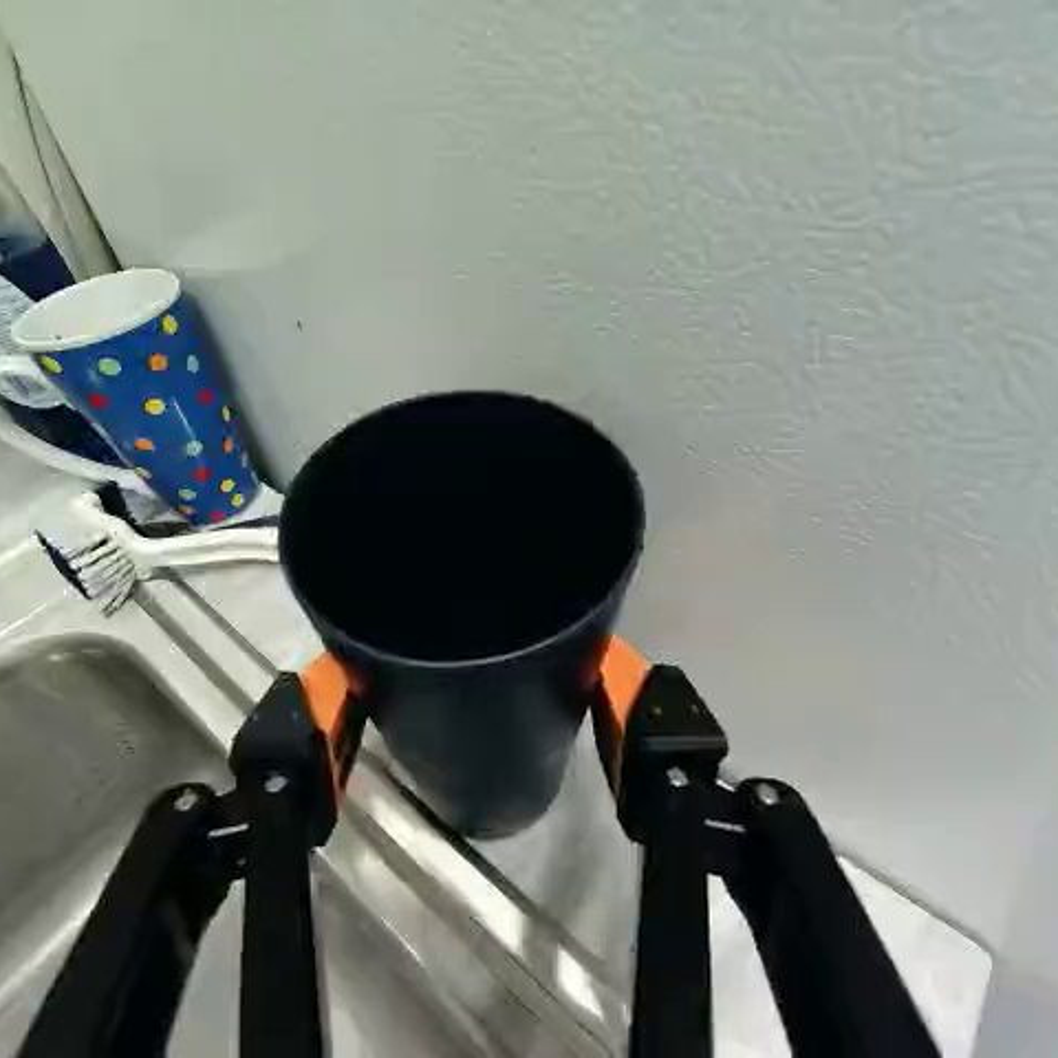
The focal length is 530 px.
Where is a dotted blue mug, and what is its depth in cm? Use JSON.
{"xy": [115, 342], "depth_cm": 26.5}
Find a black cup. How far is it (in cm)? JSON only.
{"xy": [463, 527], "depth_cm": 16.5}
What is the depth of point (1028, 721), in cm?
13.0
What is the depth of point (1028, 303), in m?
0.087
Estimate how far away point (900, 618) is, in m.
0.137
